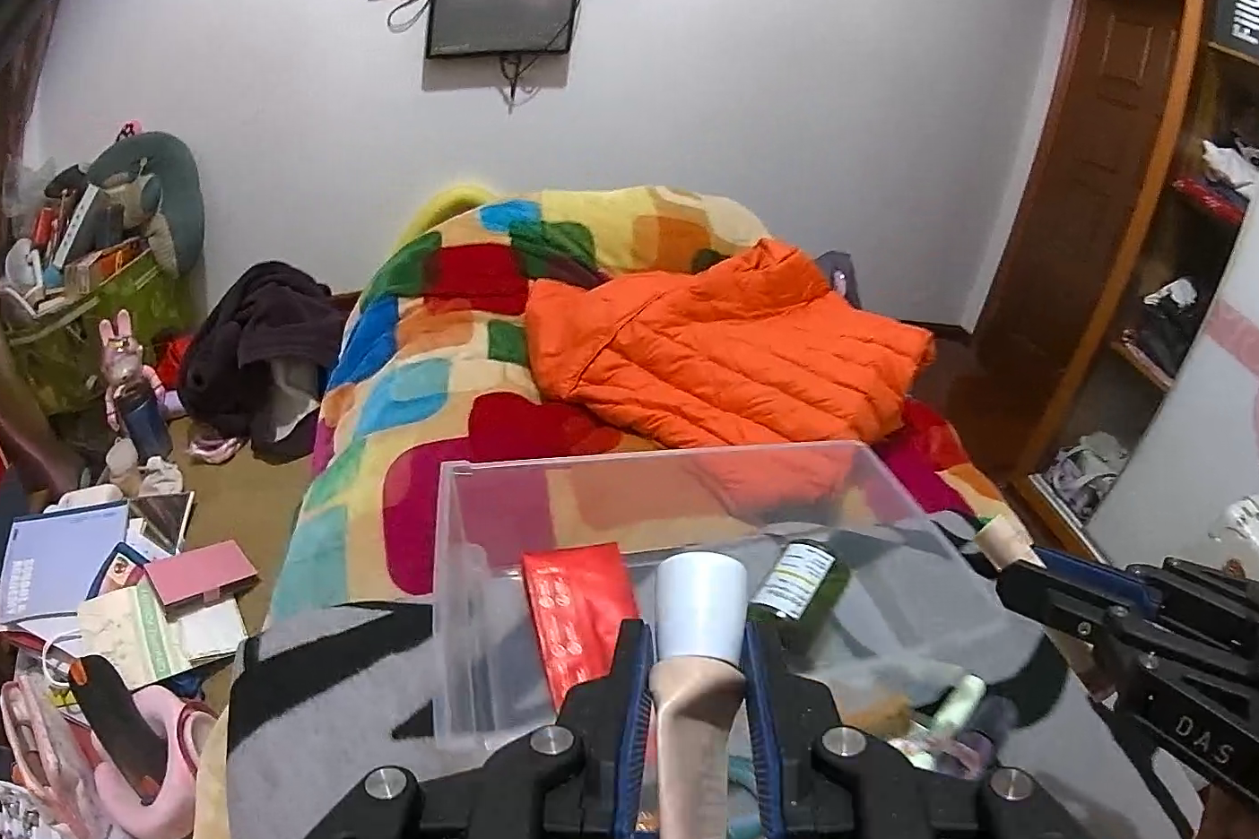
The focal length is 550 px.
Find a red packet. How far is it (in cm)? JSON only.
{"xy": [577, 592], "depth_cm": 28.1}
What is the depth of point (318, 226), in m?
1.212
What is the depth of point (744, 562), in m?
0.352
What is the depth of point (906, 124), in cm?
158.6
